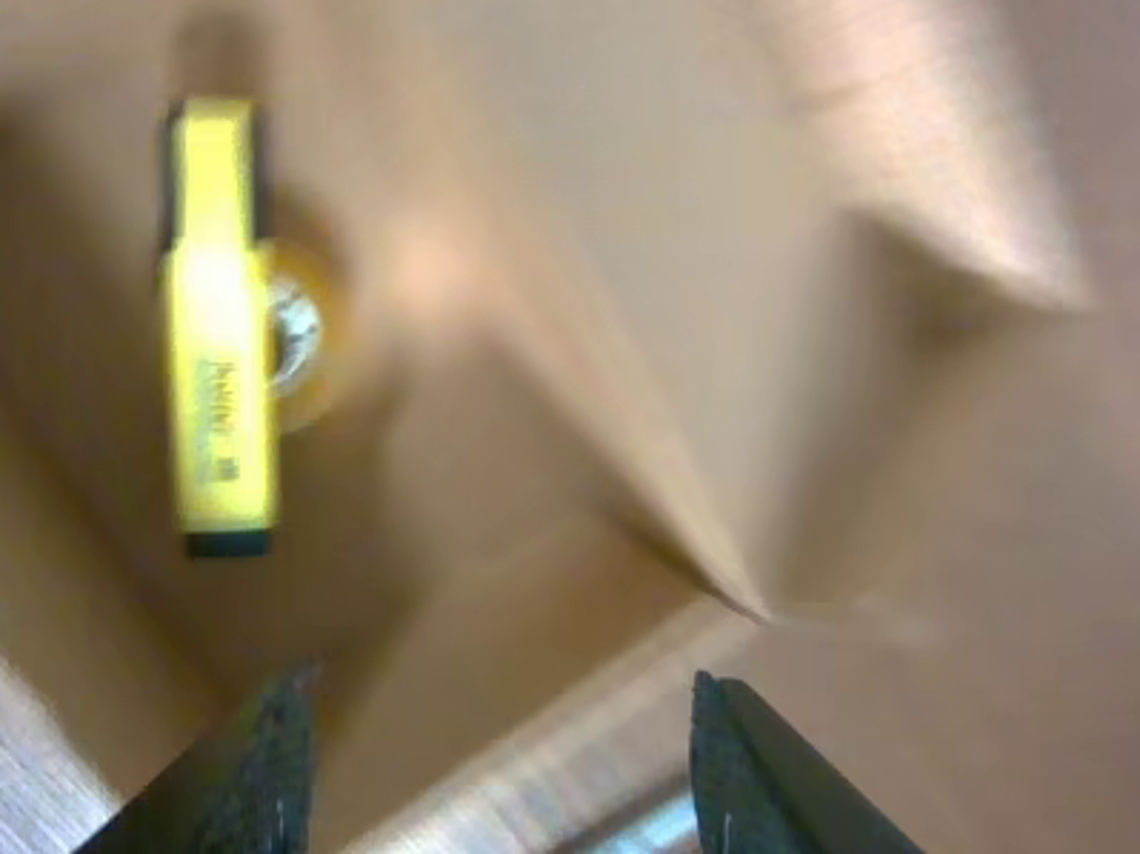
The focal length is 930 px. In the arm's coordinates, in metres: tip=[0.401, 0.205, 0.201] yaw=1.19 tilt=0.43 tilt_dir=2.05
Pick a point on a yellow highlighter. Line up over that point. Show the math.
Yellow highlighter: pixel (212, 267)
Going straight down, the gripper lands at: (317, 424)
Offset right in the image ≈ -0.030 m
Offset up in the image ≈ 0.048 m
Image right, in the arm's axes = (cos(yaw), sin(yaw)) = (cos(1.19), sin(1.19)) = (0.372, 0.928)
Image up, in the arm's axes = (-sin(yaw), cos(yaw)) = (-0.928, 0.372)
Move = offset right × image right + offset up × image up = -0.030 × (0.372, 0.928) + 0.048 × (-0.928, 0.372) = (-0.056, -0.010) m
Target = tip + move = (0.401, 0.205) + (-0.056, -0.010) = (0.345, 0.195) m
Length of the move = √((-0.056)² + (-0.010)²) = 0.057 m
Lined up before moving (within 0.02 m)? 0.057 ≥ 0.02, so no
